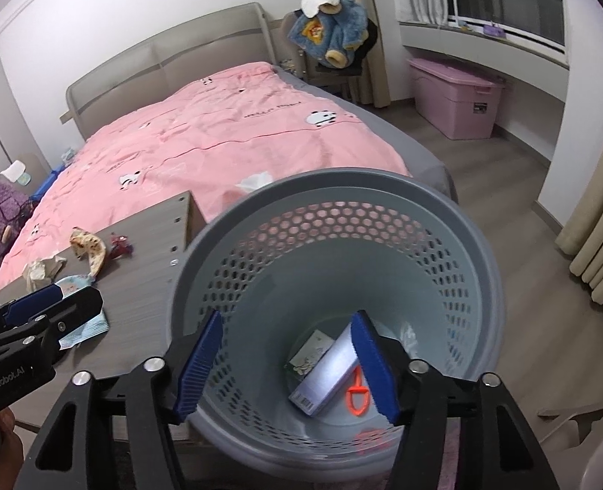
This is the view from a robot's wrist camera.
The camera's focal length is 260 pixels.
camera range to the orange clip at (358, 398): 332 millimetres.
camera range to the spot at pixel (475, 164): 1261 millimetres.
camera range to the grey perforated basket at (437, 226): 213 millimetres.
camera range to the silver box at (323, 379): 336 millimetres.
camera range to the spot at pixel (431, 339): 239 millimetres.
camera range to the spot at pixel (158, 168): 539 millimetres.
